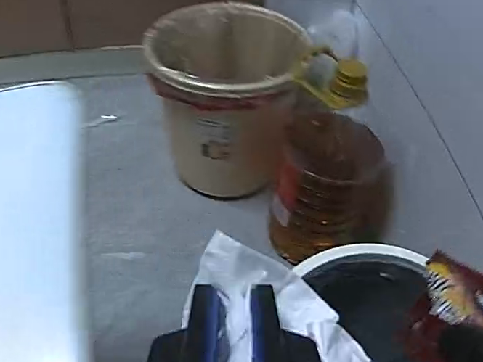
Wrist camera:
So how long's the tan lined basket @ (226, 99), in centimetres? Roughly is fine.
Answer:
I'd say 35 cm.
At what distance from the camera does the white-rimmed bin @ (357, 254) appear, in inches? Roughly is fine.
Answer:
18 in from the camera.
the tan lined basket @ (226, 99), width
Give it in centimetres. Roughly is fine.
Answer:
Around 22 cm across.
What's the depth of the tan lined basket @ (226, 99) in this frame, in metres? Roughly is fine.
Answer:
Its depth is about 0.62 m.
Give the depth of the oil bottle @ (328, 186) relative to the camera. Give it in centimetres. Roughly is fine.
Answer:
Maybe 59 cm.
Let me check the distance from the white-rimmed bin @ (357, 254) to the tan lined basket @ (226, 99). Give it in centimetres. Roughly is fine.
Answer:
That's roughly 29 cm.
